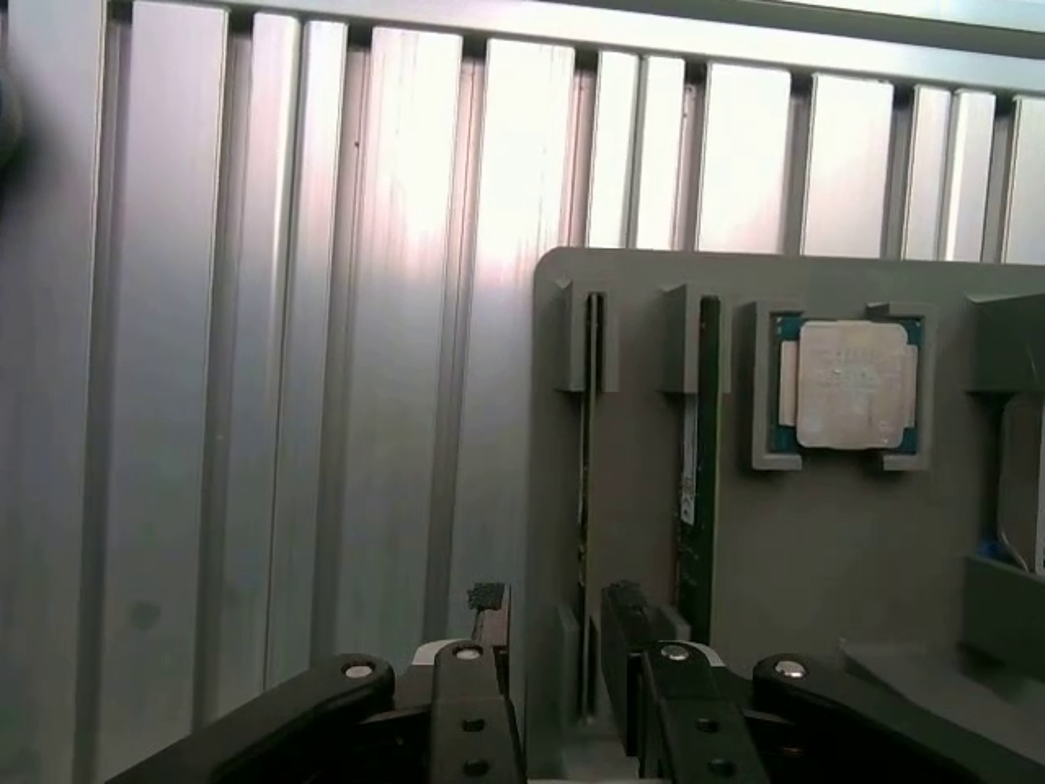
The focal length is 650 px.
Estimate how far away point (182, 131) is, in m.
0.220
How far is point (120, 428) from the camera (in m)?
0.221
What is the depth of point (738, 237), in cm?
23.3
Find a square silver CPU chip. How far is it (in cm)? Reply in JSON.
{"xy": [854, 392], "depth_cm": 21.6}
